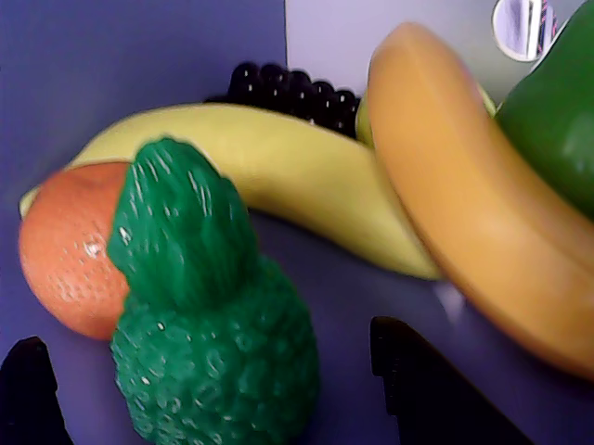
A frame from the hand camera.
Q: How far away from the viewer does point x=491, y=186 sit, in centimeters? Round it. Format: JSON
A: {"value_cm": 17}
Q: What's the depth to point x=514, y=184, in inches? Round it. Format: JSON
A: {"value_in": 7}
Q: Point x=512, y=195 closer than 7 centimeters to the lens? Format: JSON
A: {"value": false}
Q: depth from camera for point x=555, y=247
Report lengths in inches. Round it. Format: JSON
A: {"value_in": 6}
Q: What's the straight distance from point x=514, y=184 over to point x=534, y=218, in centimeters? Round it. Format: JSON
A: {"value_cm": 1}
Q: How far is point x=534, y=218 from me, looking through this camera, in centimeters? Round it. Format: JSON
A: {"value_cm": 16}
